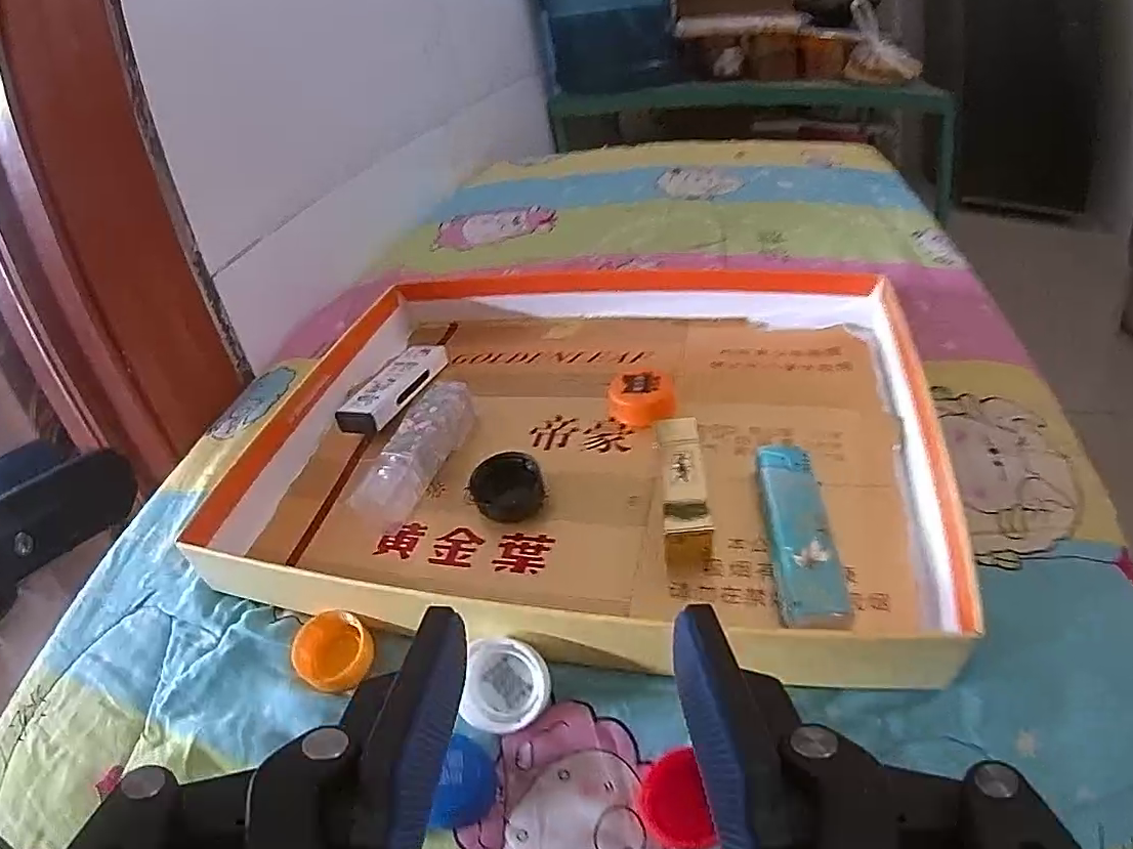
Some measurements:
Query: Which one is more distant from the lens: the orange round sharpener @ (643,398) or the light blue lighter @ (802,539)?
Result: the orange round sharpener
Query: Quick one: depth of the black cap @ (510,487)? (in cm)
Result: 25.9 cm
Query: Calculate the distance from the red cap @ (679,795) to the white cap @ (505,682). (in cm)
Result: 6.6 cm
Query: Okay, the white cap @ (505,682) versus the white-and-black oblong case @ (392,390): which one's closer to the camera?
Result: the white cap
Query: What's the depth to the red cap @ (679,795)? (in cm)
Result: 15.7 cm
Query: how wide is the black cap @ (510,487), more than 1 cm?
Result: yes
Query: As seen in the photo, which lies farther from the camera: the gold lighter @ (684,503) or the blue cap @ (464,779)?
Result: the gold lighter
